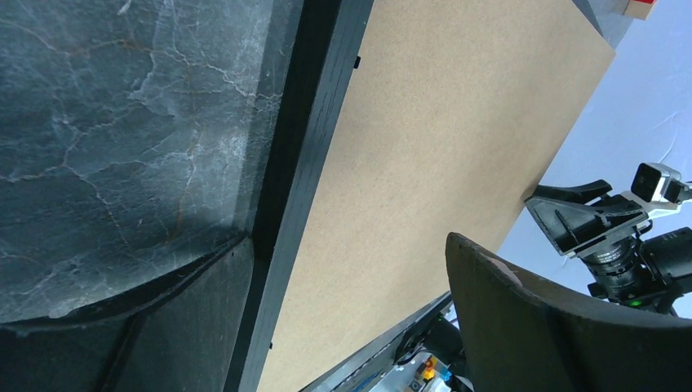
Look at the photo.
The distance between the camera and the brown backing board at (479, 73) comes out to 8.2 inches.
The side of the gripper that the brown backing board is on is the right.
